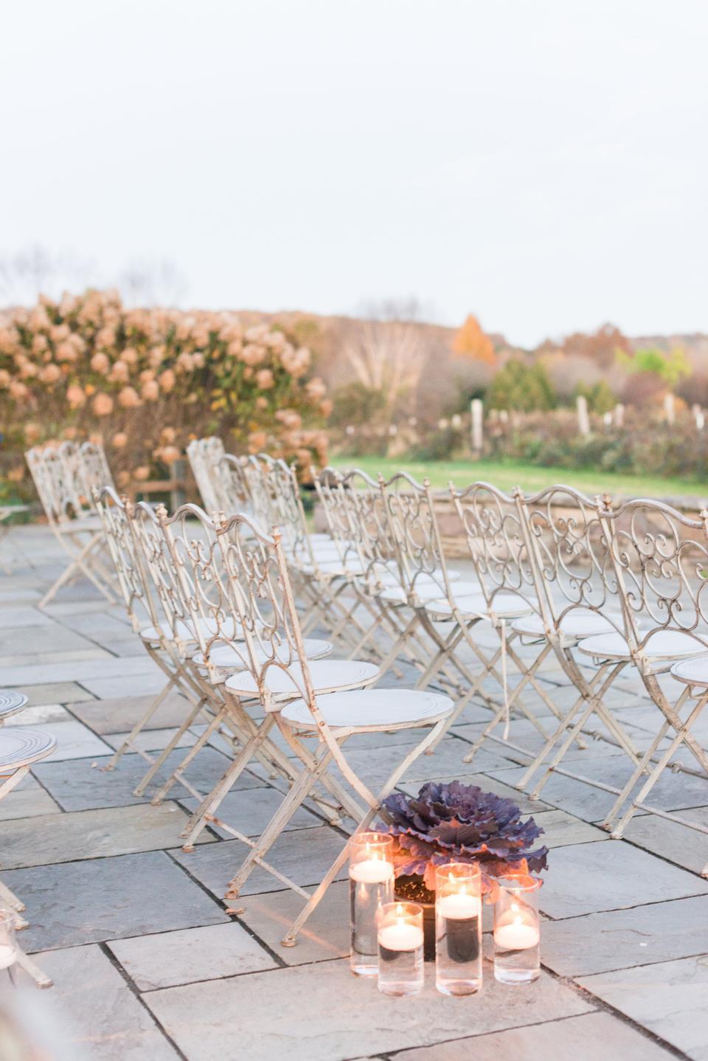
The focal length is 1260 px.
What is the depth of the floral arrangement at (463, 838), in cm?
248.4
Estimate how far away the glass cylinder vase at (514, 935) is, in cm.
230.5
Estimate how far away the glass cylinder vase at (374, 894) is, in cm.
236.1
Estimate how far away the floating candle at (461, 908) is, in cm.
225.8
